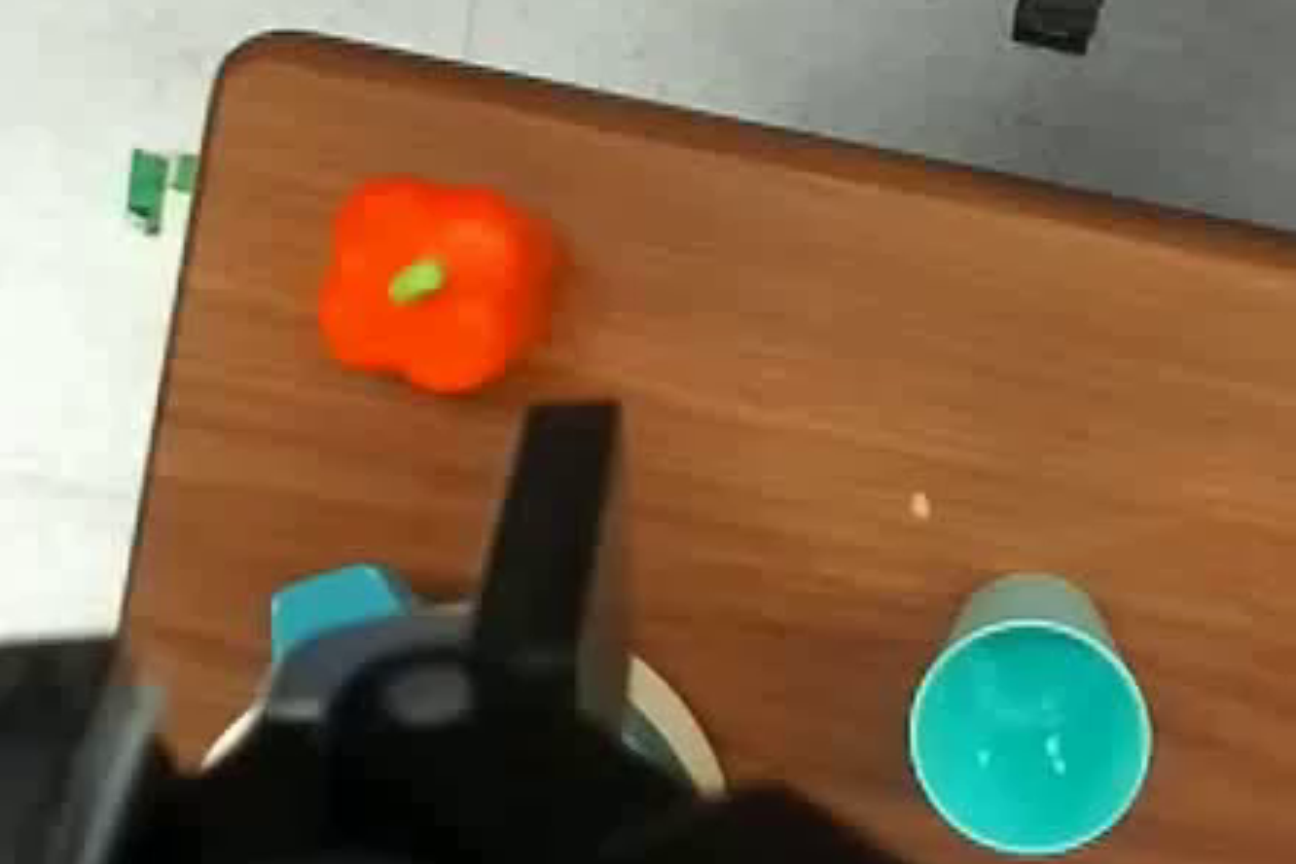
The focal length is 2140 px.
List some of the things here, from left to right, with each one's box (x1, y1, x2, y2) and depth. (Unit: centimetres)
- orange plastic object: [318, 178, 563, 394], 46.2 cm
- teal cup: [908, 572, 1150, 858], 45.6 cm

